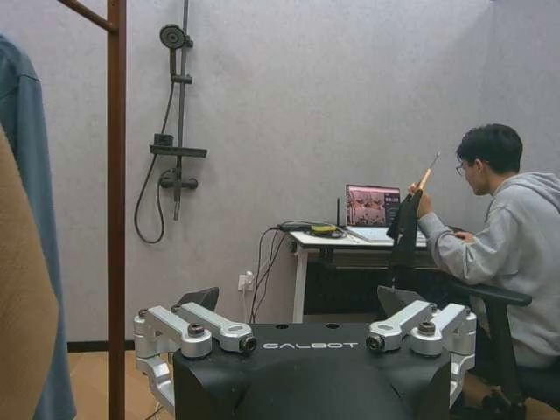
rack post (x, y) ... (115, 210)
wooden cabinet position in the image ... Not visible.
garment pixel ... (39, 174)
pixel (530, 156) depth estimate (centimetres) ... 180
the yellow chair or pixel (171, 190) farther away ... No yellow chair in view.
